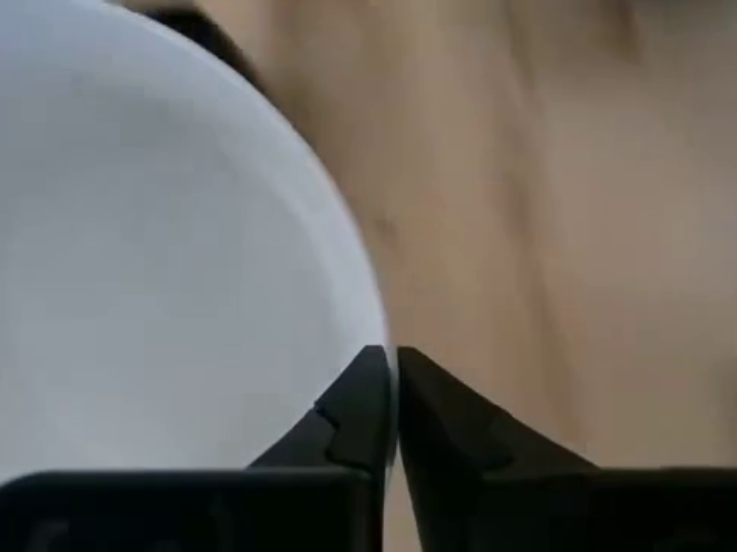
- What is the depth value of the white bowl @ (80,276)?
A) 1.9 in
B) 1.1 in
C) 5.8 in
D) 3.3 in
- C
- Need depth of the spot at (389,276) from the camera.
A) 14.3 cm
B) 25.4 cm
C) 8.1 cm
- B
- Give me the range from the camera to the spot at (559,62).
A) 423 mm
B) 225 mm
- B
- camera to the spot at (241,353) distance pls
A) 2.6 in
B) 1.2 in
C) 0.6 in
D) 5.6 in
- D
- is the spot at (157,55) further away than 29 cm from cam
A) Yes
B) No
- B
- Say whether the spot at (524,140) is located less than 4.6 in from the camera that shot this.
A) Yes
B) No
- B
